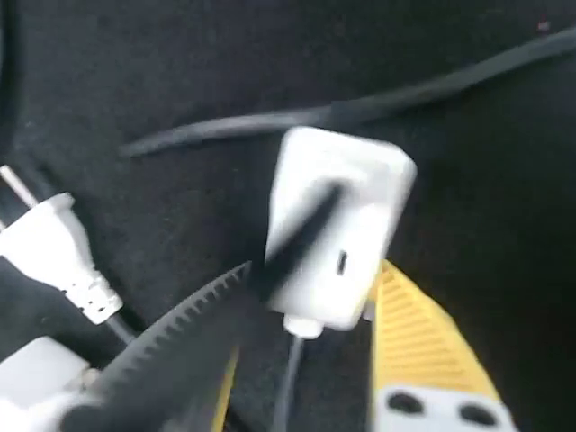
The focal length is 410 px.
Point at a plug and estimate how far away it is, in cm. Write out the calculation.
Location: (42, 234)
Edges: (31, 278), (75, 216)
Size in the image = √((75 - 31)² + (278 - 216)²) = 76 px
Physical size ≈ 2.1 cm
Distance from the camera = focal length · physical size / size in the image = 410 · 2.1 / 76 = 11.3 cm
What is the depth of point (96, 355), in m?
0.135
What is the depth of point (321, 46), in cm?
11.4
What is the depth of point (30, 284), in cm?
13.3
